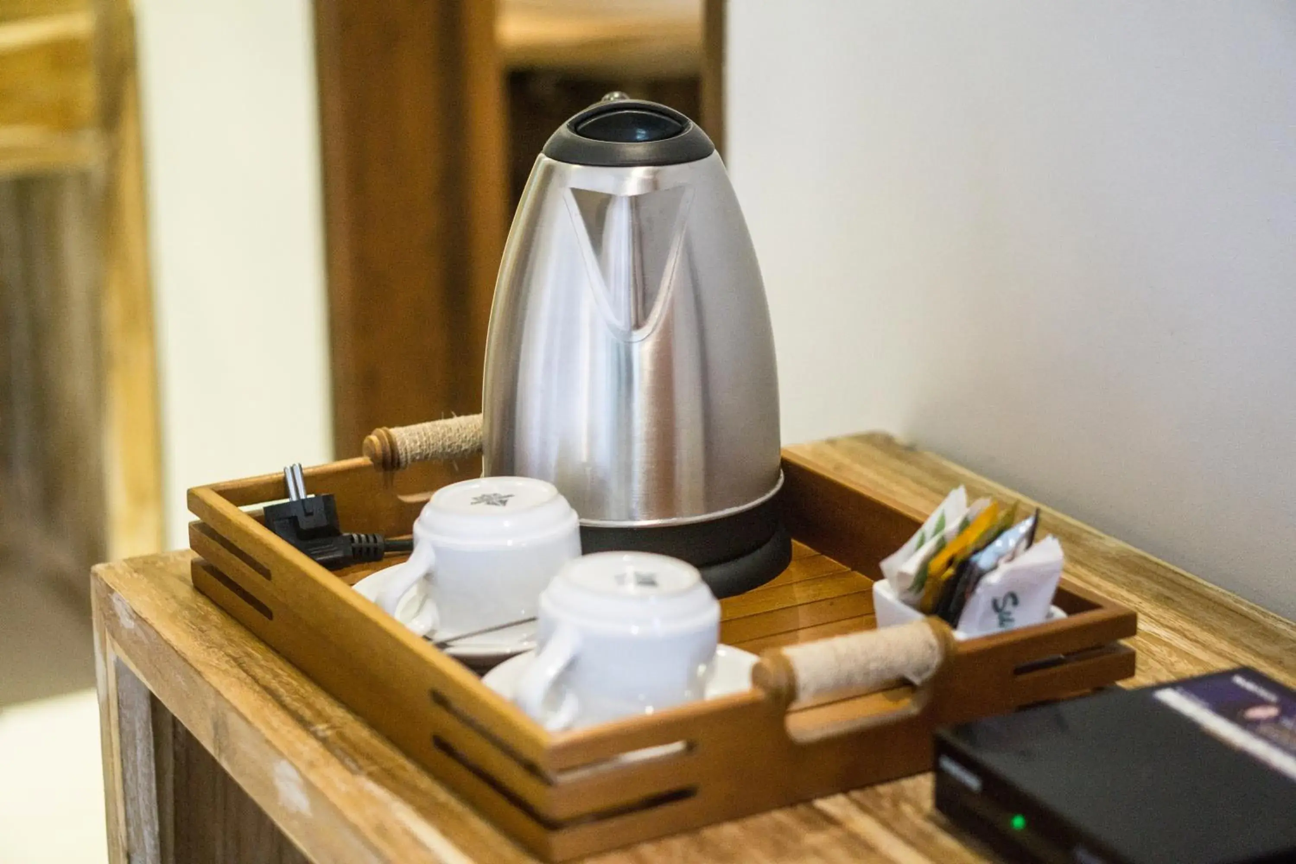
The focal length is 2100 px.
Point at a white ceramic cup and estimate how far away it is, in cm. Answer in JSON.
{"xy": [478, 557], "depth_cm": 100.6}
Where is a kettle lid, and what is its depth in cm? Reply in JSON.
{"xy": [627, 135], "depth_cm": 108.3}
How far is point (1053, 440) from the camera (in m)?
1.362
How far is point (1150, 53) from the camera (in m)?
1.239
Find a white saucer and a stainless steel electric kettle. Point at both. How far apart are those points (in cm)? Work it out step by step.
White saucer: pixel (718, 687), depth ≈ 97.8 cm
Stainless steel electric kettle: pixel (642, 346), depth ≈ 106.3 cm
Gap across the image ≈ 16.6 cm
Depth gap = 106.3 - 97.8 = 8.5 cm
Distance = √(gap across the image² + depth gap²) = √(16.6² + 8.5²) = 18.6 cm
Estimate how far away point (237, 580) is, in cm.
110.9
